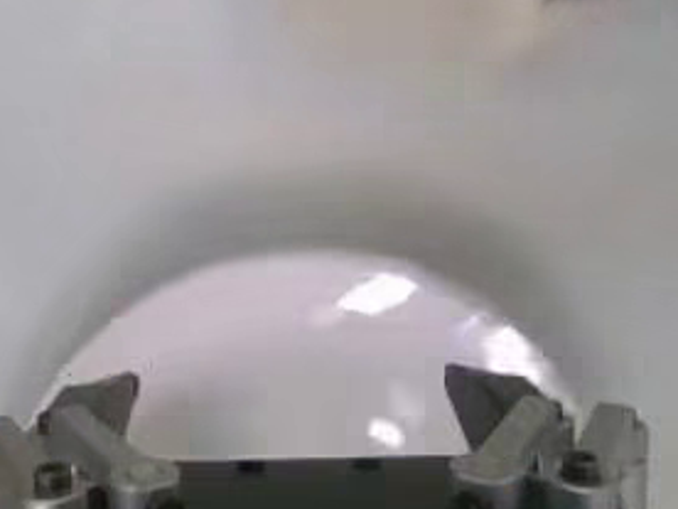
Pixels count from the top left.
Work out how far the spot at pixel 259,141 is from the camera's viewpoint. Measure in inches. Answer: 17.7 inches
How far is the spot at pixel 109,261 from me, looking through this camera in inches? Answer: 17.1 inches
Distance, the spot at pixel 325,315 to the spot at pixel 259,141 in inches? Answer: 4.0 inches
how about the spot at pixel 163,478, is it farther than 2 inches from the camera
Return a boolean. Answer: true
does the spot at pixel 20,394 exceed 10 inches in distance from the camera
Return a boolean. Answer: true
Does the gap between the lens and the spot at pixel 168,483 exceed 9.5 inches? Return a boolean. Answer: false
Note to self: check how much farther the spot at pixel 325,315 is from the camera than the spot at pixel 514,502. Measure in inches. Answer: 11.2 inches
